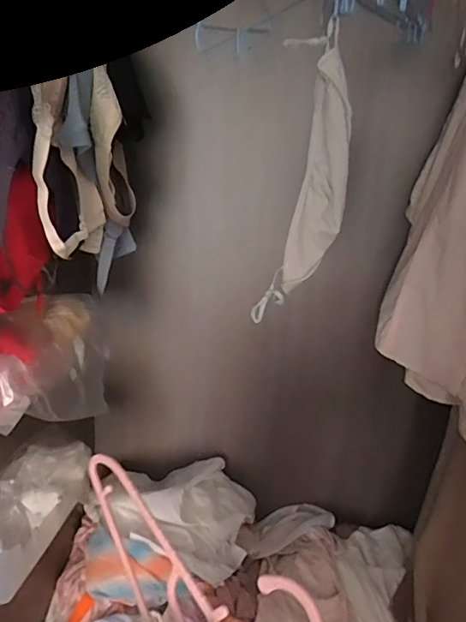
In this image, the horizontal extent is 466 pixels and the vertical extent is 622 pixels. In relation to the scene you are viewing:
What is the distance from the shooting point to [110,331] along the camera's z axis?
41.47 inches

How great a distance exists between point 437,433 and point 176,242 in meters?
0.645

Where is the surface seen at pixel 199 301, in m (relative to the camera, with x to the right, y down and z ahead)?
(-0.072, -0.021, 1.044)

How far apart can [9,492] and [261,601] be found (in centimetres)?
48.6

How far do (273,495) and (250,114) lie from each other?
2.695 feet

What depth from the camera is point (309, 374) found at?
106.6cm

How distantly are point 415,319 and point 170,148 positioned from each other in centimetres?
55.2

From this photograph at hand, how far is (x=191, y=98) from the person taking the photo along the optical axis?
3.009ft

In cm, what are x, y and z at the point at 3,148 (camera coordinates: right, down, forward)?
(-22.6, -16.0, 48.6)

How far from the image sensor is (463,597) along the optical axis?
0.748 metres

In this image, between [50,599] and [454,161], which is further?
[50,599]

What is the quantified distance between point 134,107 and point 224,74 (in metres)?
0.215

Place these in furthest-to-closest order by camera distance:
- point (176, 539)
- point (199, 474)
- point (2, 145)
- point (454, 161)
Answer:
point (199, 474)
point (176, 539)
point (454, 161)
point (2, 145)

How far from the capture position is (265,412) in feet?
3.634

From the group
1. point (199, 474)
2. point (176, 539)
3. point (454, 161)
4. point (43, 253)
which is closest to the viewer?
point (43, 253)

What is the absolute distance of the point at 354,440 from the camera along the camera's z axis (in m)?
1.072

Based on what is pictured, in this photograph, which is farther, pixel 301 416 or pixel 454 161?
pixel 301 416

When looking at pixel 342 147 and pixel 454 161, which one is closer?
pixel 342 147

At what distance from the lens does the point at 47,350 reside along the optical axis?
0.634 meters

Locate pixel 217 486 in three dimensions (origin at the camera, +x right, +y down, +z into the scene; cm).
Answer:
(-3.2, 35.9, 101.0)

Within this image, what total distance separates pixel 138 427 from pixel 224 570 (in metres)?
0.353

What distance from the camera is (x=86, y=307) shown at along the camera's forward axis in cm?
72.5

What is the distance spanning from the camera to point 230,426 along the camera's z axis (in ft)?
3.686
